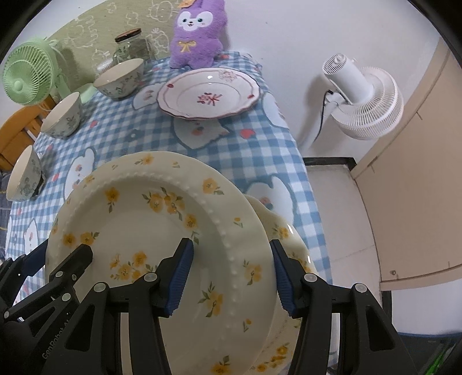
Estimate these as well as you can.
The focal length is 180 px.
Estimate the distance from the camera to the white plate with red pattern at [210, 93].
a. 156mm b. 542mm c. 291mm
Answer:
c.
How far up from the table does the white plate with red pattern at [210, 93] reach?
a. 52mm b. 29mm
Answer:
b.
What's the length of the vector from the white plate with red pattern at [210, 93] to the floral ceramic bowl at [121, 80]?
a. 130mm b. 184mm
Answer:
b.
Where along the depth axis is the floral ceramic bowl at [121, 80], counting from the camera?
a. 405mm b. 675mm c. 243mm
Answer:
c.
